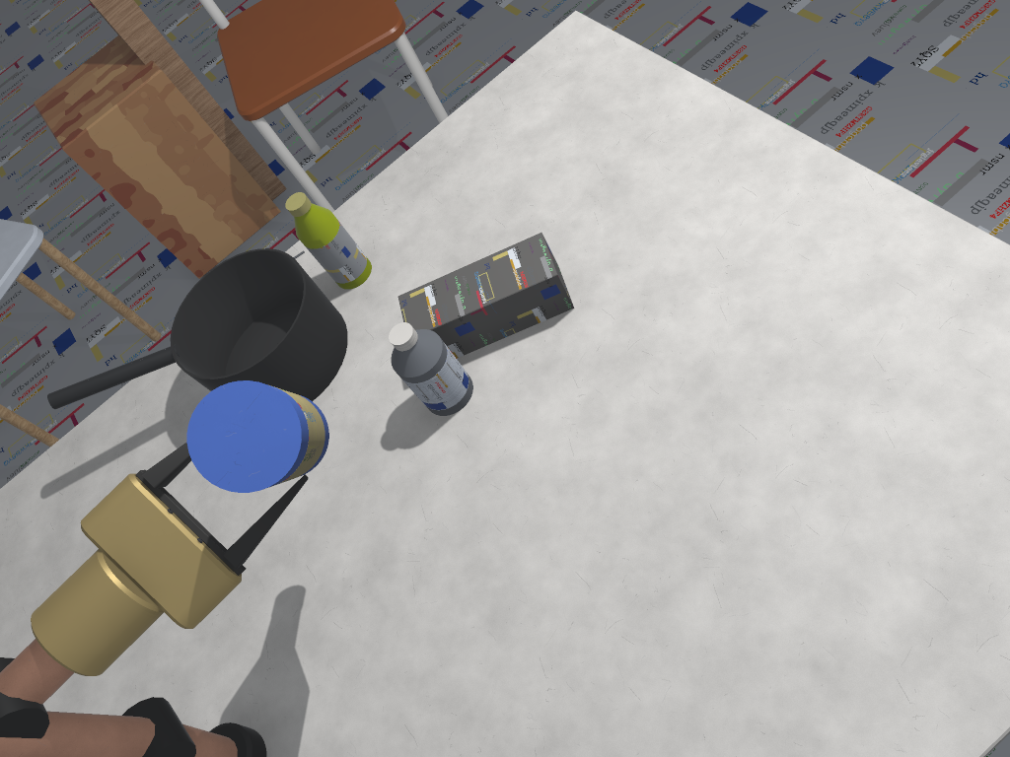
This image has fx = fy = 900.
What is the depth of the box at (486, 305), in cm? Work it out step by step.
Real size ≈ 9.8 cm
Edges: (468, 265), (501, 338)
Size in pixels = √((501 - 468)² + (338 - 265)²) = 80 px
Depth = focal length × real size / size in pixels = 900 × 9.8 / 80 = 110.2 cm
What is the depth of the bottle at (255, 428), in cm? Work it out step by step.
Real size ≈ 7.5 cm
Edges: (239, 380), (274, 485)
Size in pixels = √((274 - 239)² + (485 - 380)²) = 111 px
Depth = focal length × real size / size in pixels = 900 × 7.5 / 111 = 60.8 cm
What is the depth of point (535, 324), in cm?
111.4
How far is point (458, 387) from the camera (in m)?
1.065
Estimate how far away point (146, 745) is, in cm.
81.5
